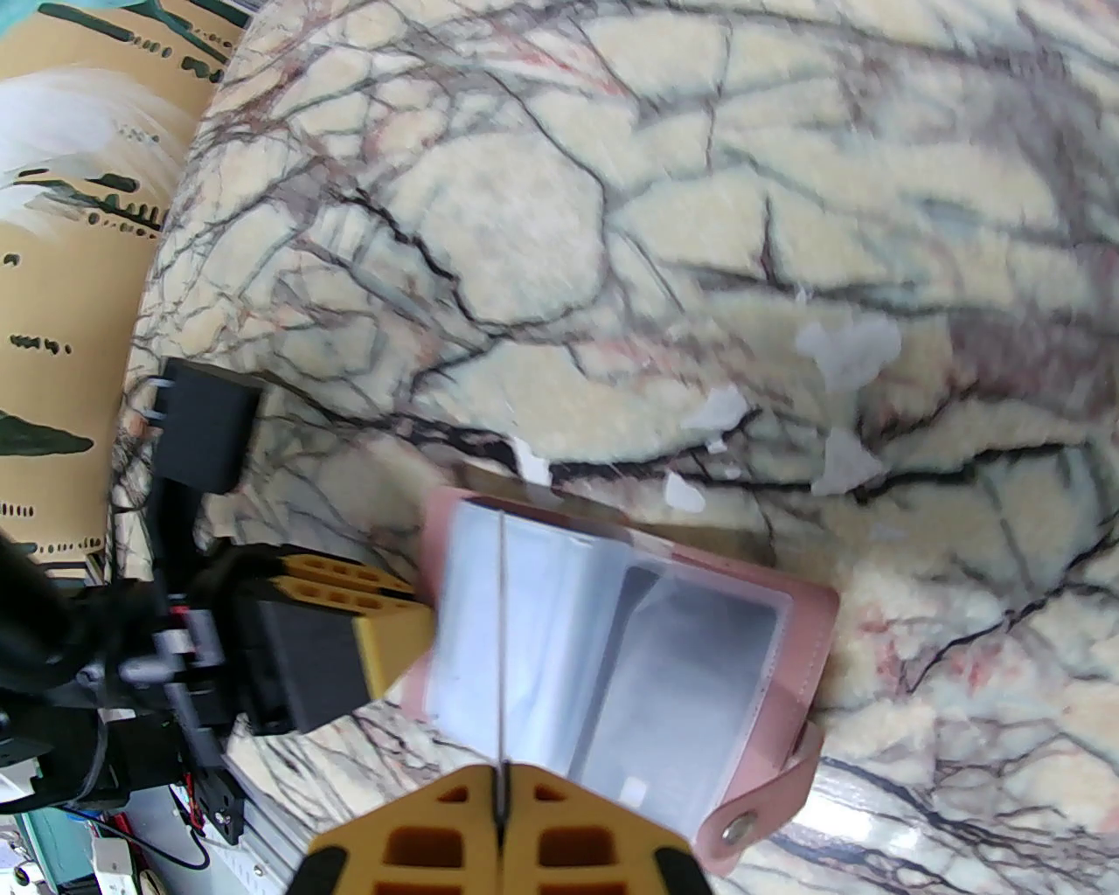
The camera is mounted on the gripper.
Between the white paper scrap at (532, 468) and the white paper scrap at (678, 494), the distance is 58 millimeters.
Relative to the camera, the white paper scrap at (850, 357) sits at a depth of 159 millimeters.
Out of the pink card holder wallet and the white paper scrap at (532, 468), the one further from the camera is the white paper scrap.
